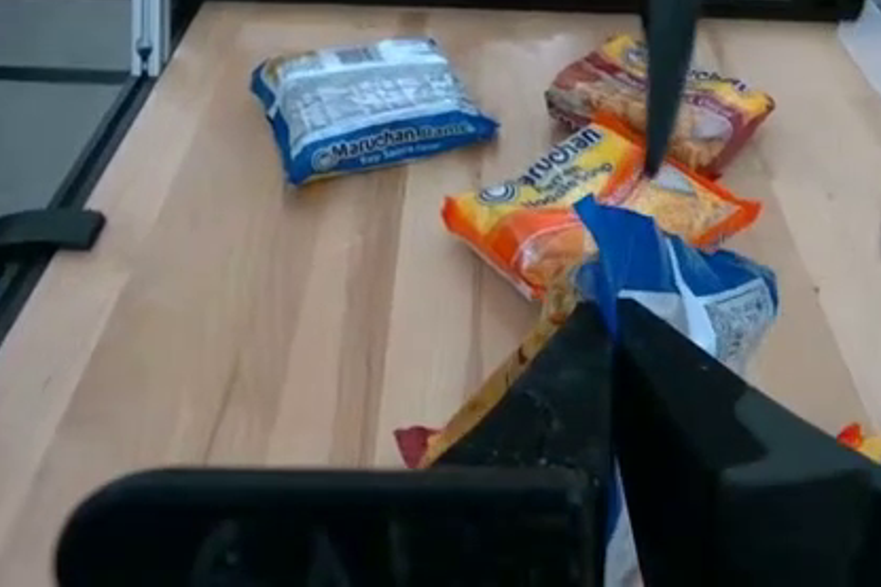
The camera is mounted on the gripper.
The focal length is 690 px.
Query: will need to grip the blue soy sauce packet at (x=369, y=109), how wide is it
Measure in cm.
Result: Something like 12.3 cm.
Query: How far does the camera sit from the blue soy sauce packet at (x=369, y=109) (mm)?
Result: 414 mm from the camera.
